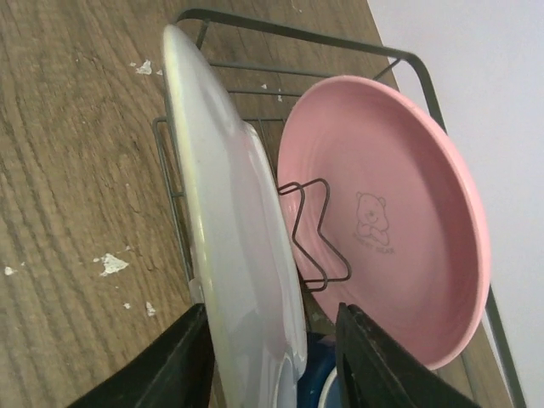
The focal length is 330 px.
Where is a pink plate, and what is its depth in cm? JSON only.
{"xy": [405, 218], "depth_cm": 20.5}
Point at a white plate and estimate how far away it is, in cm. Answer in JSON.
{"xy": [242, 257], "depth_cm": 9.1}
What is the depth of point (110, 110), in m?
0.255
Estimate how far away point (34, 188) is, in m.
0.218
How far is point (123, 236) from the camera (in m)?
0.242
